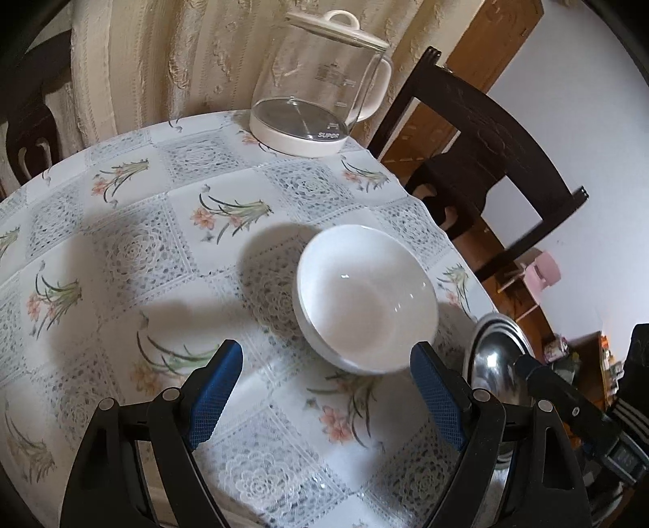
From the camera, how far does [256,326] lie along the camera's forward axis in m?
0.18

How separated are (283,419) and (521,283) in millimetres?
2242

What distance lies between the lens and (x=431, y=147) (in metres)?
1.68

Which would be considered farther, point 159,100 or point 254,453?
point 159,100

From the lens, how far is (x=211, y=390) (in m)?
0.08

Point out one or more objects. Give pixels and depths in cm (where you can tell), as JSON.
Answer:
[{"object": "white lid", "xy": [336, 31]}, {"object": "white bowl", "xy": [367, 301], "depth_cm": 22.8}, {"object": "dark wooden chair", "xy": [479, 138], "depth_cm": 33.9}, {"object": "curtain", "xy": [162, 61]}, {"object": "flowered tablecloth", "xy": [134, 252], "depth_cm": 16.9}, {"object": "small pink stool", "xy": [542, 274]}]

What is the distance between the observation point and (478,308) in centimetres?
28.7

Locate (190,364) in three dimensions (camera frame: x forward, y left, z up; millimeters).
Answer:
(150, 95, -63)

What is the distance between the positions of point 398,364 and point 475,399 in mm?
87

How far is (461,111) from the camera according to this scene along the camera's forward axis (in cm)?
32.9

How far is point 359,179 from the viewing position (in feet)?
1.06

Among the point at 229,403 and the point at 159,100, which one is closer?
the point at 229,403

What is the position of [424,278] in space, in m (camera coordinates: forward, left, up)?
(0.196, -0.081, -0.003)

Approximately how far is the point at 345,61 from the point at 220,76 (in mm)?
401

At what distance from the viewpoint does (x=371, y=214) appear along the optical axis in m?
0.29

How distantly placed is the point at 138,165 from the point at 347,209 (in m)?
0.26

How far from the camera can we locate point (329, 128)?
12.17 inches

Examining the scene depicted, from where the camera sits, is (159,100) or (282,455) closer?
(282,455)
